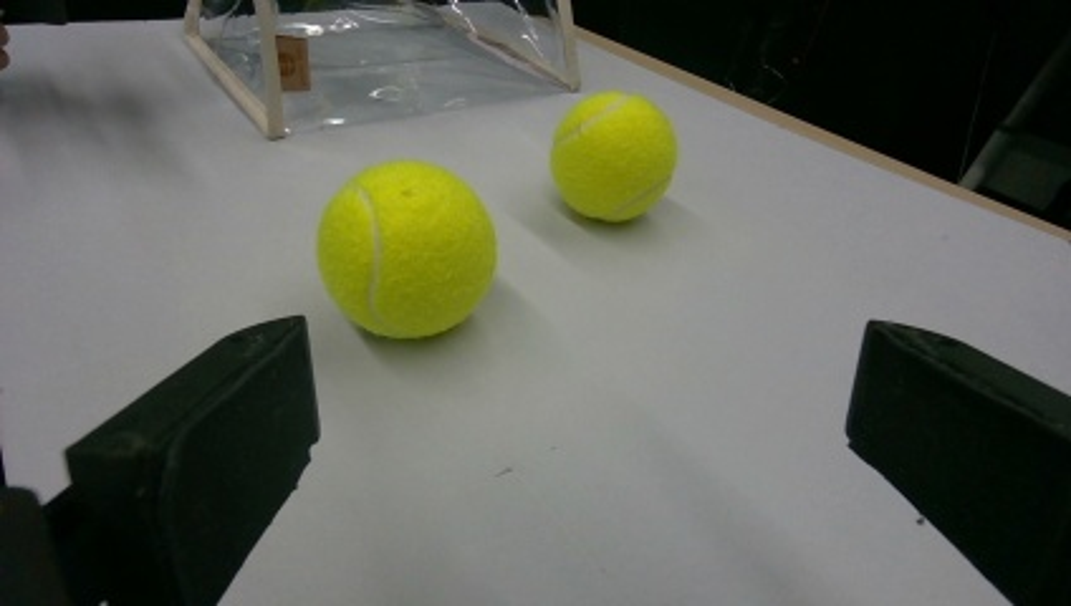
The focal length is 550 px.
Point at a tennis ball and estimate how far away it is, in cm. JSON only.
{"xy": [407, 248], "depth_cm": 17.8}
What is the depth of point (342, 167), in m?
0.32
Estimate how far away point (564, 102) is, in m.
0.44
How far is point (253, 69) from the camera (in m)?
0.42
